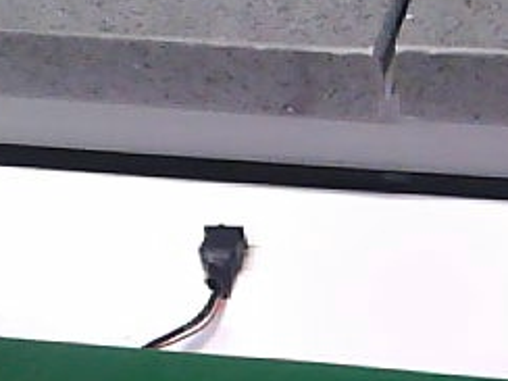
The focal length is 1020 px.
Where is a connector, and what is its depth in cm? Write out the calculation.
Location: (223, 248)
Edges: (223, 225), (223, 298)
Apparent span = 298 - 225 = 73 px
Actual span ≈ 3.8 cm
Distance = focal length · actual span / apparent span = 1020 · 3.8 / 73 = 53.1 cm
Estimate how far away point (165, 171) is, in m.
0.576
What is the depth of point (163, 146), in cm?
56.7
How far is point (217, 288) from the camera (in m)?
0.501
